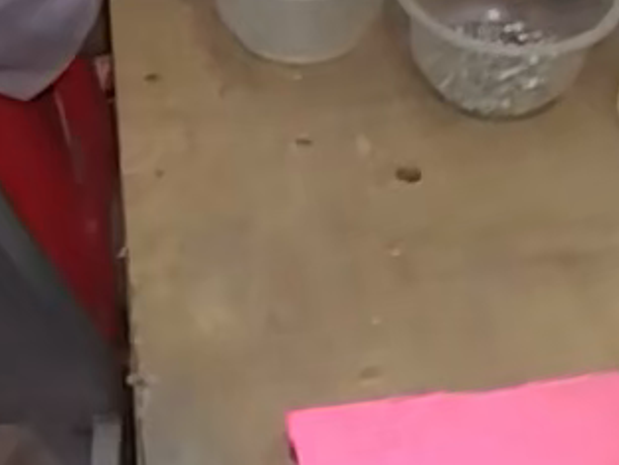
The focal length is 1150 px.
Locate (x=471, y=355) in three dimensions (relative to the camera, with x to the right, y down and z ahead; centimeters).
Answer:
(7.0, 5.2, 50.5)

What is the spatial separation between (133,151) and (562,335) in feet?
0.73

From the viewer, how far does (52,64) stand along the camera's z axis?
39.26 inches

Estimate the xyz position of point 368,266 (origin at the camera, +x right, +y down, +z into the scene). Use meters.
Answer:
(0.027, 0.015, 0.521)

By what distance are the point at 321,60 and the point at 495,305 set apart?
0.570 feet

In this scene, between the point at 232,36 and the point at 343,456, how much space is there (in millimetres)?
263

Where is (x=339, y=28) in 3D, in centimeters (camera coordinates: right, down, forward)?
(1.6, -10.7, 59.9)

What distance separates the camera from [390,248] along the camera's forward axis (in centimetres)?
52.9

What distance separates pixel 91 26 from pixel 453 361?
1.941ft

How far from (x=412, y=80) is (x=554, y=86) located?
0.244ft

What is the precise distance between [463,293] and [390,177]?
2.87 inches

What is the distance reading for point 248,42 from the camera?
616 millimetres

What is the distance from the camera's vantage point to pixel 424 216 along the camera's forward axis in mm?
547

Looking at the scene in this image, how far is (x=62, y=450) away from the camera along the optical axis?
3.958 ft

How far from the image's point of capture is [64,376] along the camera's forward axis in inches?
45.09

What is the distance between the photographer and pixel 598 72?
606 millimetres

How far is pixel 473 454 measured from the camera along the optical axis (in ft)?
1.47

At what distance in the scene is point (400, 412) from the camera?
0.46m
